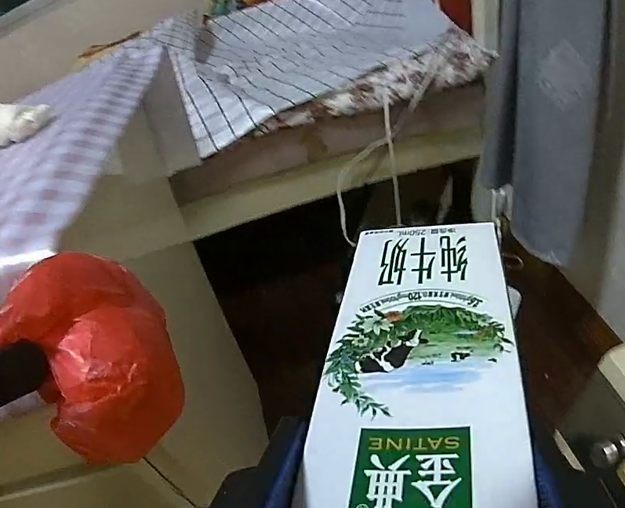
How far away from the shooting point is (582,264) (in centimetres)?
94.6

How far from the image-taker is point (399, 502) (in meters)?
0.087

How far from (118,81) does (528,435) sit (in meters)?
0.554

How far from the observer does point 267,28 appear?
5.066ft

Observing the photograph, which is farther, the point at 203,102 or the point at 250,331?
the point at 250,331

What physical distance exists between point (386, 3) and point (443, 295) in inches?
56.59

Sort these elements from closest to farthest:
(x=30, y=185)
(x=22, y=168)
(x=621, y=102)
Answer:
(x=30, y=185) → (x=22, y=168) → (x=621, y=102)

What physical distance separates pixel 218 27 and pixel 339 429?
1.791m

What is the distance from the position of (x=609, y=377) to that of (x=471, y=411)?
44.0cm

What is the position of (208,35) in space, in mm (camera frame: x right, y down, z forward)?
(-407, -795, 1609)

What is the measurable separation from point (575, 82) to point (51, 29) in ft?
8.156

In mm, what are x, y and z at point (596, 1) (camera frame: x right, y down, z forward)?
(372, -372, 520)

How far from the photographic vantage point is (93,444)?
140 millimetres

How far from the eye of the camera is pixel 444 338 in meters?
0.124

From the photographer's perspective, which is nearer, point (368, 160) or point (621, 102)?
point (621, 102)

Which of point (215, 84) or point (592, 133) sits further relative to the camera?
point (215, 84)

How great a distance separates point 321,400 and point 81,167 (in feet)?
0.946

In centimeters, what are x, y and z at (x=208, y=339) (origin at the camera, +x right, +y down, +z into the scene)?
(-16.7, 13.0, 74.2)

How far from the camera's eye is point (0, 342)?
0.145 meters

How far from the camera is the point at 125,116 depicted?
1.425 feet

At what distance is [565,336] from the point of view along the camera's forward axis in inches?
38.88

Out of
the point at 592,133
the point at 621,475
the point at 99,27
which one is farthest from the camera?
the point at 99,27

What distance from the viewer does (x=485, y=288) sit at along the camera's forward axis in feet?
0.454
